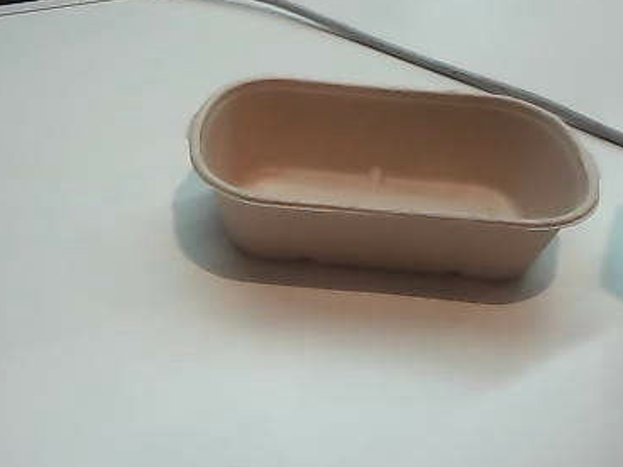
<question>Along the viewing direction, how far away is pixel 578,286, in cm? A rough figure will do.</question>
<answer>37 cm</answer>
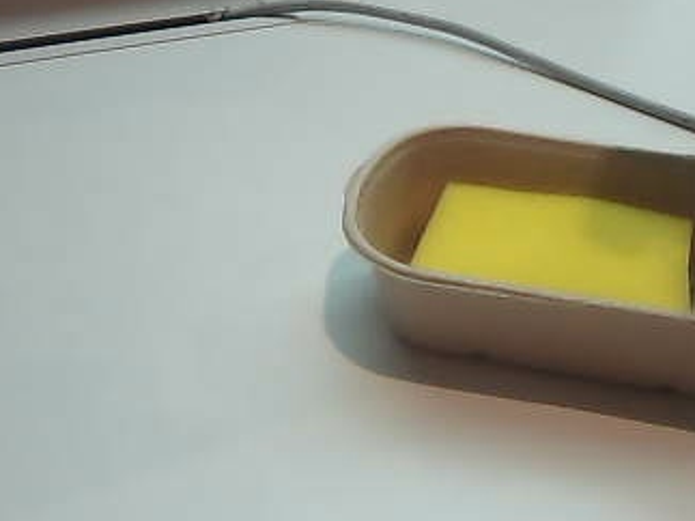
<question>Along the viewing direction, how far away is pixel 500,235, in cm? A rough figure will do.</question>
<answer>37 cm</answer>
